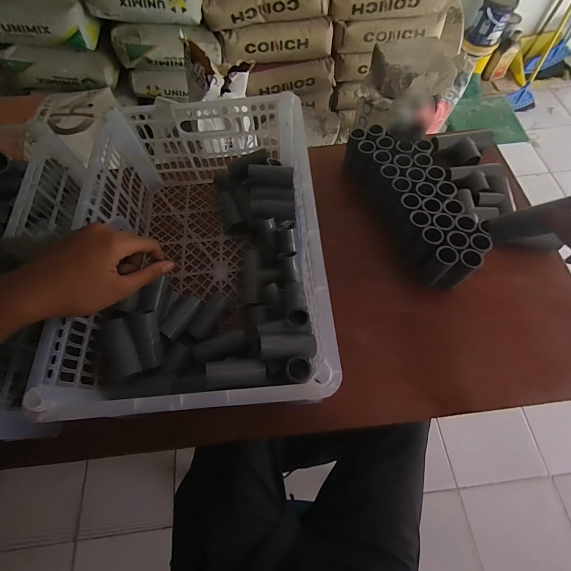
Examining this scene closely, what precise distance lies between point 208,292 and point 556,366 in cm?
48.4

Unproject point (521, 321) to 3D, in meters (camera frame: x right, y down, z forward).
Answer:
(0.334, 0.051, 0.419)

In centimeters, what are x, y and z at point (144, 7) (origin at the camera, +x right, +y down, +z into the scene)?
(-44.4, -87.2, 93.1)

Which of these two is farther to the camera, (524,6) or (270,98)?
(524,6)

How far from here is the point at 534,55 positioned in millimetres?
1708

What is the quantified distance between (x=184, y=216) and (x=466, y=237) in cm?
43.5

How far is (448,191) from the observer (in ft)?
1.433

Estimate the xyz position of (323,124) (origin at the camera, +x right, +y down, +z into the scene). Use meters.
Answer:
(0.136, -0.580, 1.066)

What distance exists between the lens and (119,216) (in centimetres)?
41.4

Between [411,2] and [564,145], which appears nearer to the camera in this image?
[411,2]

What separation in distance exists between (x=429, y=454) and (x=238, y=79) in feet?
4.248

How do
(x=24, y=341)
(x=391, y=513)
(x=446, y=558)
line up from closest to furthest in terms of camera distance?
(x=24, y=341)
(x=391, y=513)
(x=446, y=558)

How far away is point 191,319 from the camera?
406 millimetres

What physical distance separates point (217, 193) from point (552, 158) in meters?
1.823

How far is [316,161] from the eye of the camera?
55.2cm

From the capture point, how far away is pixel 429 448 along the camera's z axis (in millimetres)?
965

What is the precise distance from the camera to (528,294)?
0.418 metres

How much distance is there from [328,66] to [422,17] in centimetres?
34.6

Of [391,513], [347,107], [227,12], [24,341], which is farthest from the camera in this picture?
[347,107]

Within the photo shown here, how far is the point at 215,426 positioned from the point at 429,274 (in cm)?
36.0

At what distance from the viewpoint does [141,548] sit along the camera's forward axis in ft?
2.825

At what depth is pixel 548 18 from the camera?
1582 mm

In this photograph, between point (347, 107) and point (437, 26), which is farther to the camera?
point (347, 107)
